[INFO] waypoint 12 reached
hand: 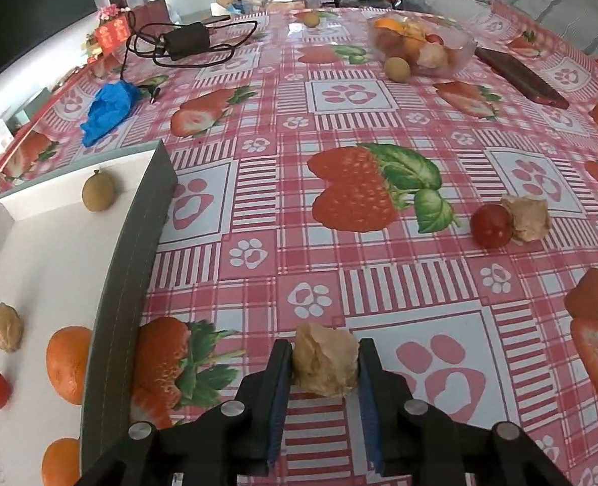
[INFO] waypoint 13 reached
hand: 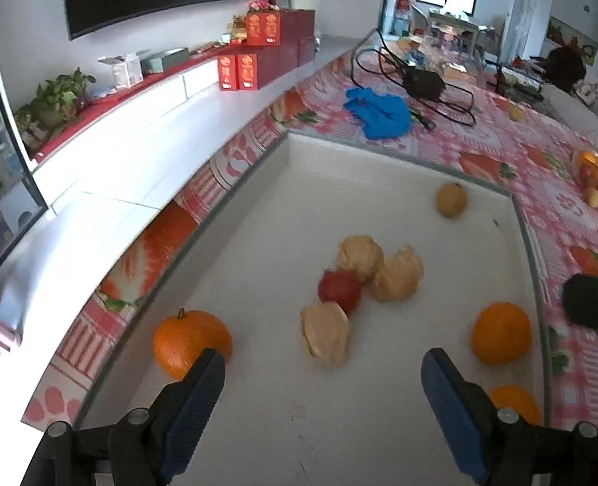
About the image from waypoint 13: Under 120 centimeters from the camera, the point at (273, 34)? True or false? false
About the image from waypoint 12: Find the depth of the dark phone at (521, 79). 28.1 centimeters
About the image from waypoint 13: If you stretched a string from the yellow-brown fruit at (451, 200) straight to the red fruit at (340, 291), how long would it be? 13.5 centimeters
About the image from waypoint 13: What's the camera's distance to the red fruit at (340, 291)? 16.1 centimeters
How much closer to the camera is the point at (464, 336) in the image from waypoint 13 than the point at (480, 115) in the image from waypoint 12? 7.1 centimeters
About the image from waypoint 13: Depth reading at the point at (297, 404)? 13.5 centimeters
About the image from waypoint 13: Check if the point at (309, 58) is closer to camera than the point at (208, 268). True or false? false
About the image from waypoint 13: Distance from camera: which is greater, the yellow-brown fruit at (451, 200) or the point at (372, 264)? the yellow-brown fruit at (451, 200)
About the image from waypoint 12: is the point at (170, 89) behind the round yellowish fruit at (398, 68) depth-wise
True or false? true
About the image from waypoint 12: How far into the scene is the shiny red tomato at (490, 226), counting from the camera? 14.1 centimeters
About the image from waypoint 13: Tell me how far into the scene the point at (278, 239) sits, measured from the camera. 21.5 centimeters
